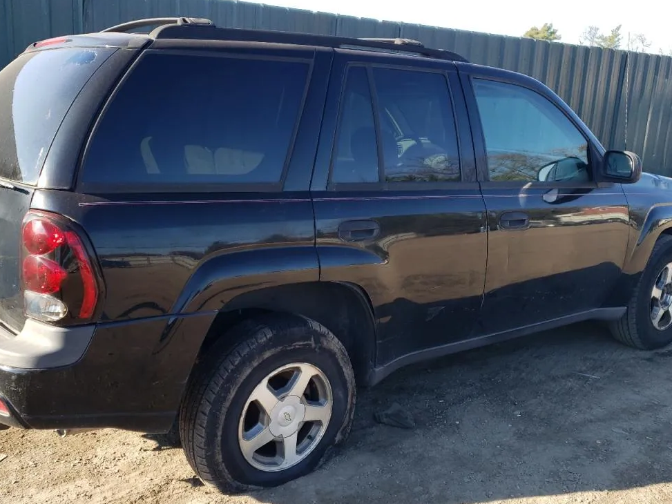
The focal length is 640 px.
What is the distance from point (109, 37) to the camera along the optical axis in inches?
105

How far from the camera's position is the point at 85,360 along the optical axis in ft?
7.65

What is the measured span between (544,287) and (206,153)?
7.66ft

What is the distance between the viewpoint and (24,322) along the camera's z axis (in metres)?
2.43

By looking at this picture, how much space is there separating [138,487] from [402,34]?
22.1 feet

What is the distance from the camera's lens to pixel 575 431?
11.9ft

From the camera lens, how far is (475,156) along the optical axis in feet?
11.7

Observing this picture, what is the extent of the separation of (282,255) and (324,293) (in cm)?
43

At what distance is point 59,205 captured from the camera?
227cm

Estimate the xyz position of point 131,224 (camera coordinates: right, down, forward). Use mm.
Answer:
(-761, -104, 2349)

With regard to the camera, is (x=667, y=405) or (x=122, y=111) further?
(x=667, y=405)

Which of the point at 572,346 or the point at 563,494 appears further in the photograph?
the point at 572,346

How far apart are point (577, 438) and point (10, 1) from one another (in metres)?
5.86

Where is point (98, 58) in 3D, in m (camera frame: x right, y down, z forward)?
(-0.96, -0.78, 2.55)

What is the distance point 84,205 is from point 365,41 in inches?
68.7

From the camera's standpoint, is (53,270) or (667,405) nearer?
(53,270)

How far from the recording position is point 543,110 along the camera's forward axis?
403 cm

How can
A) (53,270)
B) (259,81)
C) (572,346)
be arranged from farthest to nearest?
(572,346) > (259,81) > (53,270)

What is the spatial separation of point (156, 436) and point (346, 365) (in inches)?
45.2

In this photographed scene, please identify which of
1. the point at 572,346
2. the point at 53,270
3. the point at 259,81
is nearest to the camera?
the point at 53,270

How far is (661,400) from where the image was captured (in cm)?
408

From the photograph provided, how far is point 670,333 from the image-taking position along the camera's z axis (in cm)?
500

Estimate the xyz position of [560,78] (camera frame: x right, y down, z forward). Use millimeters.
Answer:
(3477, -2693, 9912)
